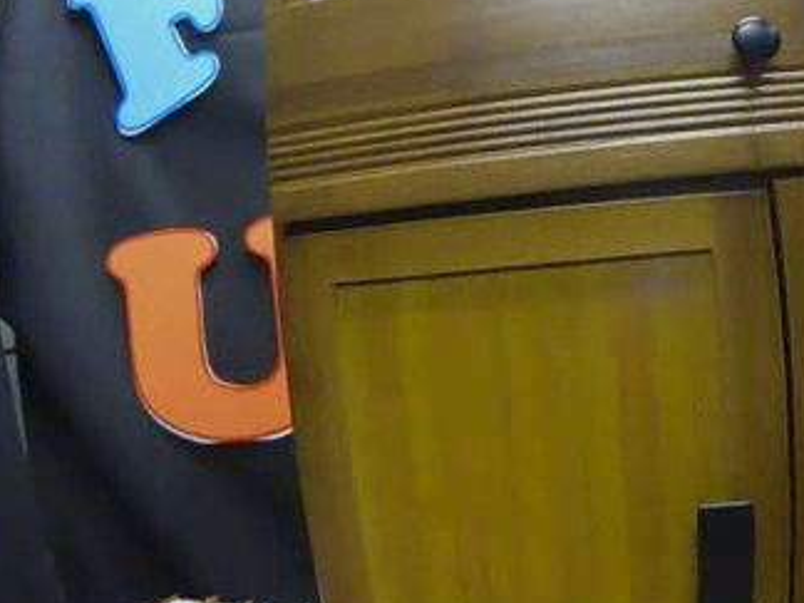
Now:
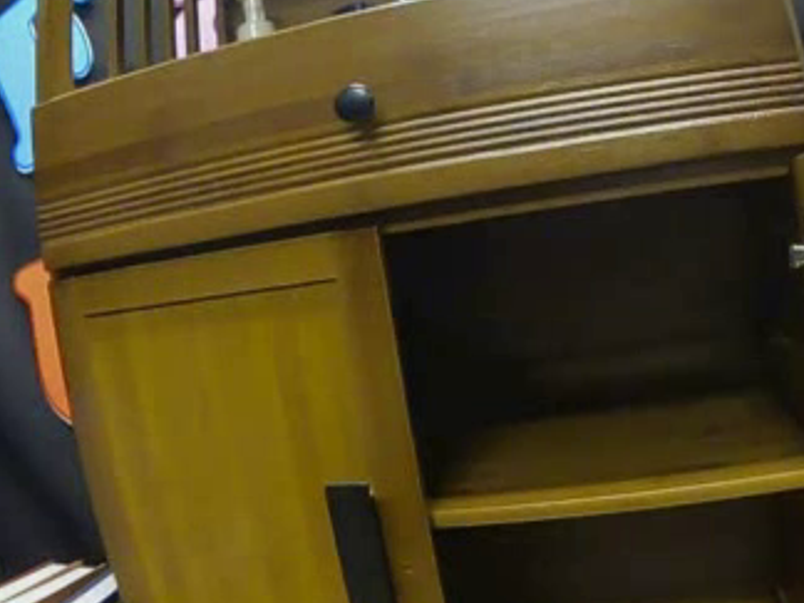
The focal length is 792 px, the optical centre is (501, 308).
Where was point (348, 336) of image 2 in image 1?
[721, 321]
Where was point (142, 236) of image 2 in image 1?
[433, 183]
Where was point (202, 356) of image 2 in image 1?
[510, 340]
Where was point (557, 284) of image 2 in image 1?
hidden
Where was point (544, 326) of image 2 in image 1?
hidden
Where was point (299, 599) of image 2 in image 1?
out of view
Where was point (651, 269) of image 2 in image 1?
out of view
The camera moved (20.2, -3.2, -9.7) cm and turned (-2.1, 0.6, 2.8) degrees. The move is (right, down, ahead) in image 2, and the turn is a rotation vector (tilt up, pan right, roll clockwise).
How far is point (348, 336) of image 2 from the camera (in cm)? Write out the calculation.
Match in image 1: (721, 321)
Lens distortion: small
Without the rotation = (721, 321) rotated by (2.1, -0.6, -2.8) degrees = (712, 281)
Disparity in x = 712 - 348 = 364 px
Pixels from centre = 712 - 501 = 211 px
Depth = (focal length · move right - pixels from centre · move ahead) / disparity = (792 · 20.2 - 211 · (-9.7)) / 364 = (15998.4 - (-2046.7)) / 364 = 18045.1 / 364 = 49.6 cm
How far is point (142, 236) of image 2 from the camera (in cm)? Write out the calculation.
Match in image 1: (433, 183)
Lens distortion: too large to triangulate
Depth ≈ 50.1 cm
